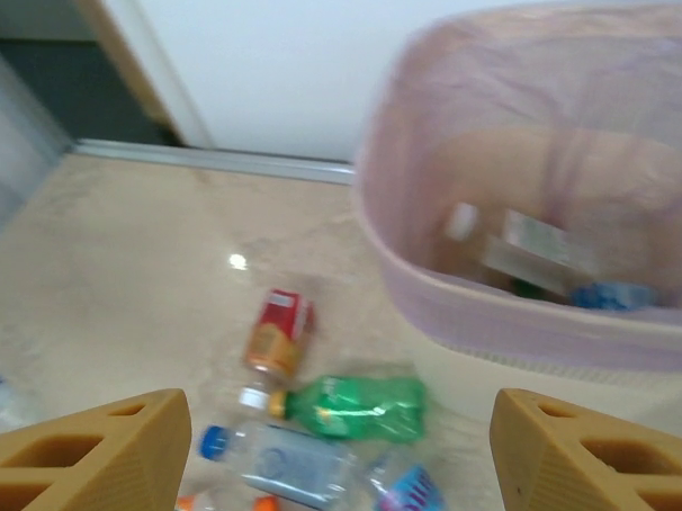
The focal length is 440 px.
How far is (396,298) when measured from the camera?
0.266 meters

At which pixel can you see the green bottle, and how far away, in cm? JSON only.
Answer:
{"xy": [351, 405], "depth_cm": 43.0}

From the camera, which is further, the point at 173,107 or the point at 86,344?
the point at 173,107

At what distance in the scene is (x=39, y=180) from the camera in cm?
85.2

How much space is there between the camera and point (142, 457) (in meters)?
0.074

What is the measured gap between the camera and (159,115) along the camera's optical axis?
0.827 metres

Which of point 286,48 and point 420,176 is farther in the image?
point 286,48

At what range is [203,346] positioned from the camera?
0.556 m

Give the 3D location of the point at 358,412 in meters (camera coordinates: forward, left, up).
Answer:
(0.427, -0.017, -0.151)

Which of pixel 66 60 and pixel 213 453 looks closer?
pixel 213 453

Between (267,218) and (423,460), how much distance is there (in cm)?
38.8

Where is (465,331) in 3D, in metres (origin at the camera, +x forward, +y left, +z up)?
(0.242, -0.068, -0.041)

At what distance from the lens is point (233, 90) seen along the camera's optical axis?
726 mm

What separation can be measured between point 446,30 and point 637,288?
0.839 feet

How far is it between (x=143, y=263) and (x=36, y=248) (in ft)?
0.697

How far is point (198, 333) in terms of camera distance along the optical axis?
0.568 metres

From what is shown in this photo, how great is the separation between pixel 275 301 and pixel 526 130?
0.311 metres

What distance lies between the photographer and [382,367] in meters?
0.502
